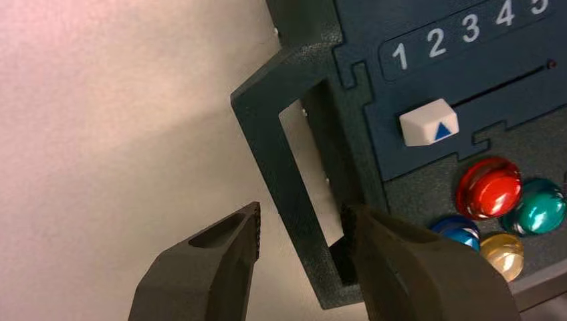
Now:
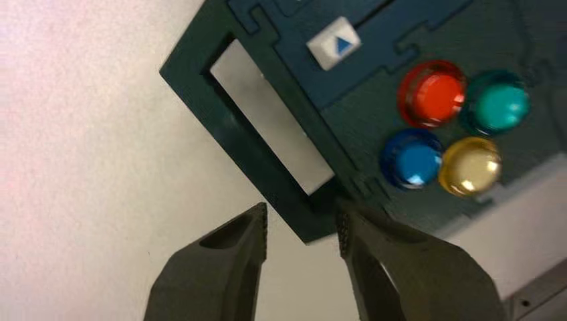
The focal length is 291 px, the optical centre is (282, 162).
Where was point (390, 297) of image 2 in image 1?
on the gripper
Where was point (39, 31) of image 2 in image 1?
out of view
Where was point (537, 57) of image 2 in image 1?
out of view
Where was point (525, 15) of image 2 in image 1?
out of view
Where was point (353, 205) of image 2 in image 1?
on the gripper
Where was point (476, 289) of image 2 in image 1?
on the gripper
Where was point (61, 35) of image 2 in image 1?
out of view
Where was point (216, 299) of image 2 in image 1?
on the gripper
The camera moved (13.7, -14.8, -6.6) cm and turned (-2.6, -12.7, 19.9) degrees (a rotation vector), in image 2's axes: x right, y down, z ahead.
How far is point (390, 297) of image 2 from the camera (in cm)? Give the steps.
Match in image 1: it moves with the camera, so can't triangulate
Depth by eye ≈ 10.4 cm
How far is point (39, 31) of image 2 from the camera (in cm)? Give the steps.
Match in image 1: out of view, so can't triangulate
Depth by eye ≈ 19.1 cm
